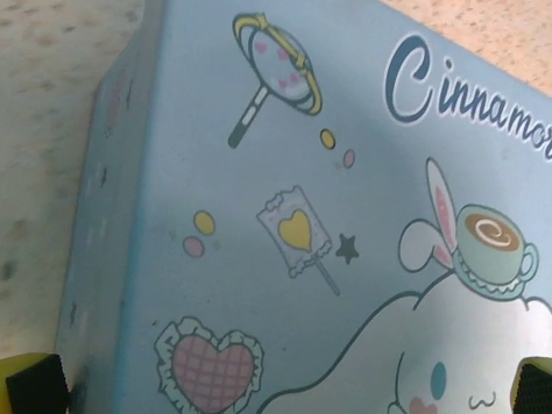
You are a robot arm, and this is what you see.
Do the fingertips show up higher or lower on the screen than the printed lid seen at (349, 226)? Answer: lower
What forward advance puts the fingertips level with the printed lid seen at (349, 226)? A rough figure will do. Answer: 2 centimeters
